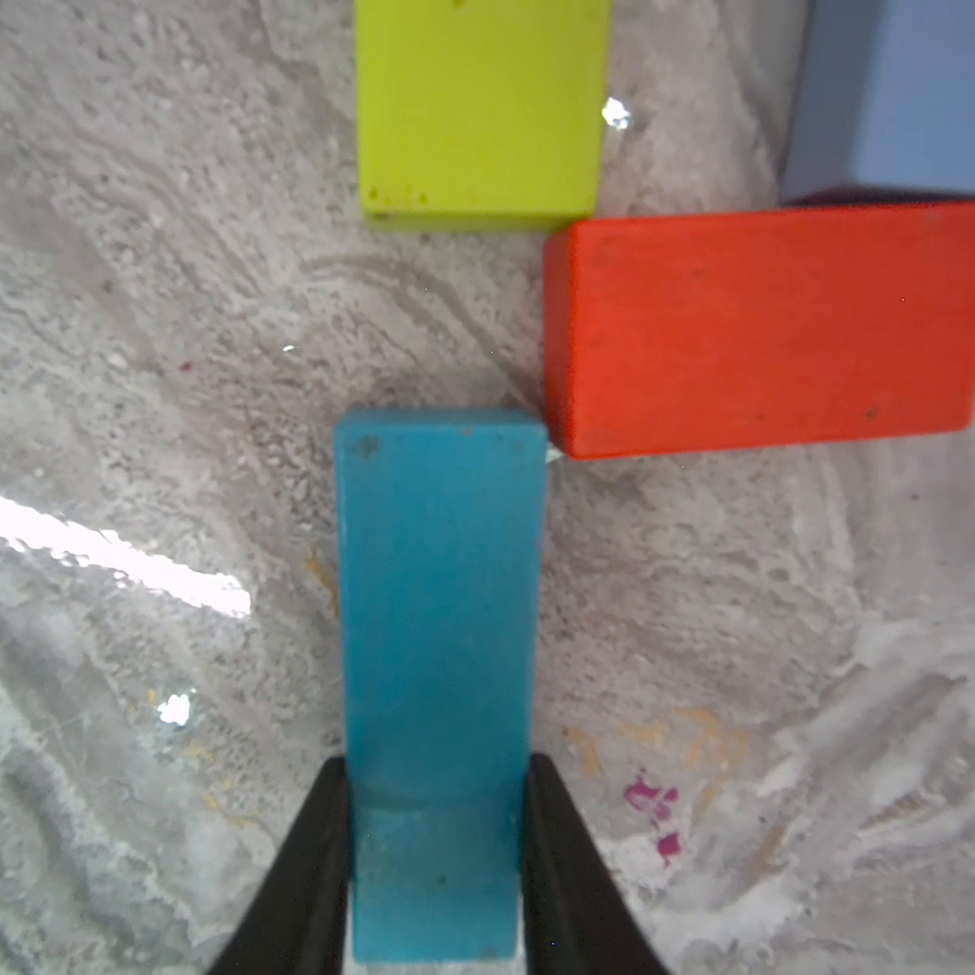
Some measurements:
How should the jaws travel relative to themselves to get to the lime green block at <481, 75> (centimeters)? Answer: right by 0.5 centimeters, then up by 9.8 centimeters, then forward by 1.4 centimeters
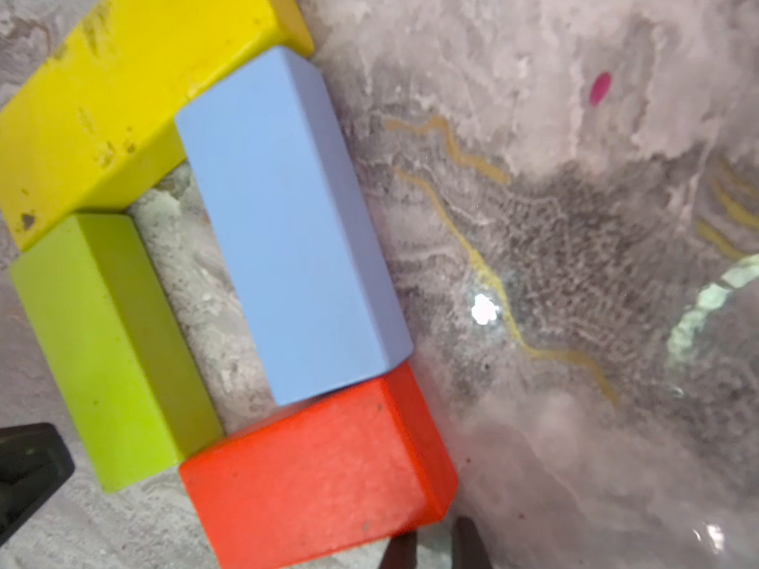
How should the jaws travel relative to themselves to get to the lime green block at <92, 297> (centimeters)? Answer: left by 8.1 centimeters, then up by 4.4 centimeters, then forward by 2.7 centimeters
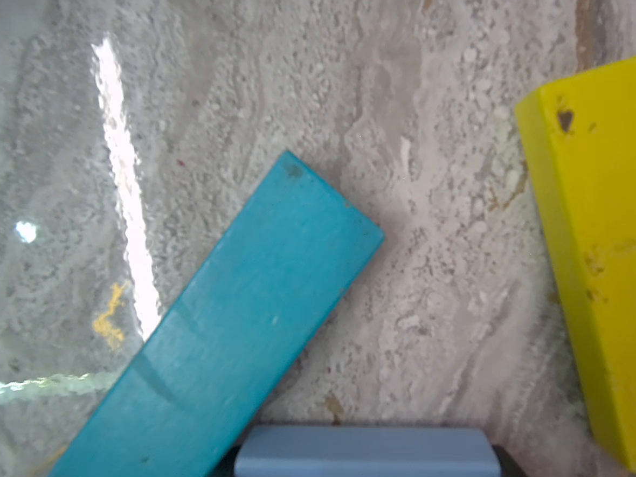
How should the jaws travel relative to themselves to get to the light blue block at <299, 242> (centimeters)? Answer: left by 1.5 centimeters, then up by 5.5 centimeters, then forward by 1.2 centimeters
